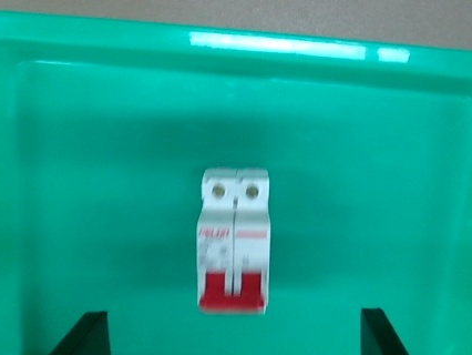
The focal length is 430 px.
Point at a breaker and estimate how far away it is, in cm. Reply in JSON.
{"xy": [234, 241], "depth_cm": 21.0}
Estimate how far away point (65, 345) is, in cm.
12.4
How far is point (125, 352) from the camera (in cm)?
28.8
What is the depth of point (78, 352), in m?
0.124
